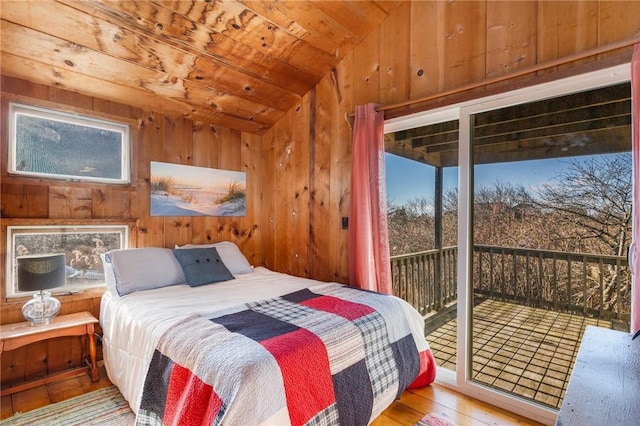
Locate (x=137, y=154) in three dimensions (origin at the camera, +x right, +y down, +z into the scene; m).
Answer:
(-1.62, -0.52, 2.77)

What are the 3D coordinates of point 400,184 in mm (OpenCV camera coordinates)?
(744, -263, 2891)

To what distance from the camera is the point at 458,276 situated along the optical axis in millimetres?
2273

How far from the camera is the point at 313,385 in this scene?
1.38 metres

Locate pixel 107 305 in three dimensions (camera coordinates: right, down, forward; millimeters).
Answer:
(-1551, 675, 2283)

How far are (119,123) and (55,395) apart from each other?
2076 millimetres

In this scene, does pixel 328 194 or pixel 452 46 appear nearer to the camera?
pixel 452 46

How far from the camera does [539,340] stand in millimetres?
2314

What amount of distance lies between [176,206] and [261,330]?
1966 mm

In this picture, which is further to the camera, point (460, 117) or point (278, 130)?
point (278, 130)

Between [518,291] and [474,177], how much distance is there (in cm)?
89

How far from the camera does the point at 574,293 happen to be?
2082 mm

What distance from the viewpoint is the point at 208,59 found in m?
2.52

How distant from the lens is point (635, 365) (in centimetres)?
93

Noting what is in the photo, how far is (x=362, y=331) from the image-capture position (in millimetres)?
1704

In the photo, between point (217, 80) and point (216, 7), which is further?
point (217, 80)

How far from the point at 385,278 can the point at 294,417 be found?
1475 millimetres

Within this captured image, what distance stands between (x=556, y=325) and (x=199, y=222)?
3.15 meters

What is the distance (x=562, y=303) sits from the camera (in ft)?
6.99

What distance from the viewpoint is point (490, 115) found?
2207mm

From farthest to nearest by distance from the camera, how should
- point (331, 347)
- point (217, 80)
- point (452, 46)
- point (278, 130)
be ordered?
1. point (278, 130)
2. point (217, 80)
3. point (452, 46)
4. point (331, 347)

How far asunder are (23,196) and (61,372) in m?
1.32

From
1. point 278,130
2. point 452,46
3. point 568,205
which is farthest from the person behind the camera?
point 278,130
